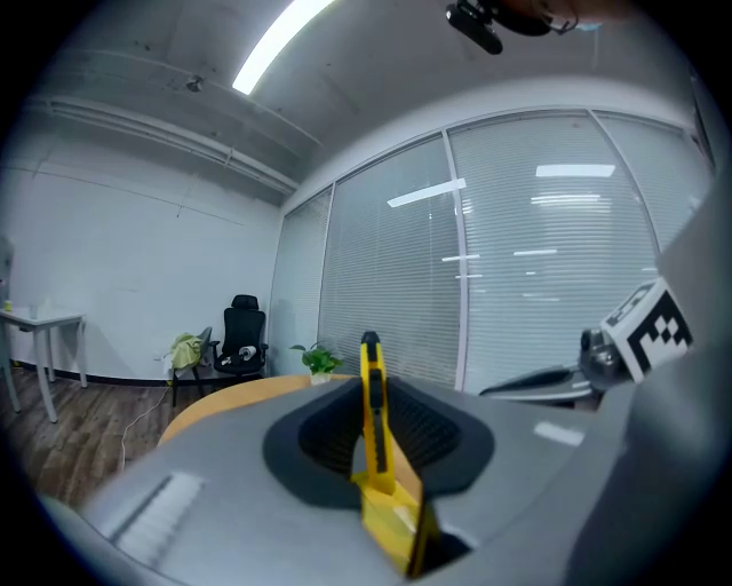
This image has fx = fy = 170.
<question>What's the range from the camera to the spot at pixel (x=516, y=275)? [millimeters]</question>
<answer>Somewhere near 644 millimeters.</answer>
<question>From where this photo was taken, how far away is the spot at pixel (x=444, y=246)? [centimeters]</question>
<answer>Looks like 86.8 centimeters.</answer>
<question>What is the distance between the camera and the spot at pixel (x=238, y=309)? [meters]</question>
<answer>1.853 meters or so.</answer>
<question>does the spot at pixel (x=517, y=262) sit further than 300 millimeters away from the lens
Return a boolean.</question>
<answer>True</answer>
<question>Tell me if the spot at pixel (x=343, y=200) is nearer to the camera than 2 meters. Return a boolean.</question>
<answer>True</answer>
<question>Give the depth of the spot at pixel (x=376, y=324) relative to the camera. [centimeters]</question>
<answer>Estimated at 106.4 centimeters.</answer>
